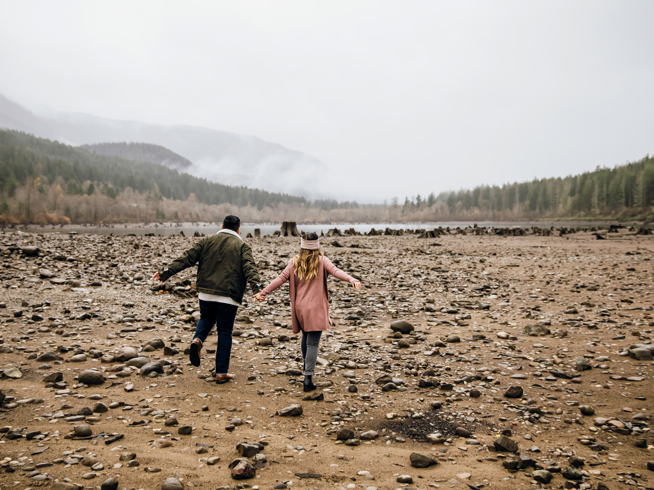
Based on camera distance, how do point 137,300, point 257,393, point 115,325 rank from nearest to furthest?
point 257,393
point 115,325
point 137,300

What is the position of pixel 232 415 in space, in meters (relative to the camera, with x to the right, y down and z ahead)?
(-1.30, 2.36, 4.96)

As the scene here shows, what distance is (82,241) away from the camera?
23477 millimetres

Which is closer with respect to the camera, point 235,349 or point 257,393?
point 257,393

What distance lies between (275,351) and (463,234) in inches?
1758

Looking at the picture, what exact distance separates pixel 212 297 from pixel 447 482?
14.0ft

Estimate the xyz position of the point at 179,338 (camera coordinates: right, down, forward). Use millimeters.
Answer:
(-3317, 2114, 8050)

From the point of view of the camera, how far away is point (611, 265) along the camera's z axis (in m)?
17.8

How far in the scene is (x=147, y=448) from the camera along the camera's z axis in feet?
13.0

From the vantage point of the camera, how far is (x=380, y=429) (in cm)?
470

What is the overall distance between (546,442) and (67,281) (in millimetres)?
14099

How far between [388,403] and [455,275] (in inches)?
467

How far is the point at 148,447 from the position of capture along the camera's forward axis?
3.99 metres

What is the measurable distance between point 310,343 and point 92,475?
3235 millimetres

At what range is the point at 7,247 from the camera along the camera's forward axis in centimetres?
1579

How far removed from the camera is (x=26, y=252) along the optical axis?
50.0 feet

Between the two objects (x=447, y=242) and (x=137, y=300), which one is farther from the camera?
(x=447, y=242)

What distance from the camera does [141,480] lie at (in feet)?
11.1

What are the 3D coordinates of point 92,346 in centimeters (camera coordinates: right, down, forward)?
(-481, 209, 731)

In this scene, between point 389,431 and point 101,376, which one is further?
point 101,376

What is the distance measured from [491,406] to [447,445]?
1.44 meters

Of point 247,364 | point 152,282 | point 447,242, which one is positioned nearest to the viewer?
point 247,364

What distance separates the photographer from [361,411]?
16.9 ft
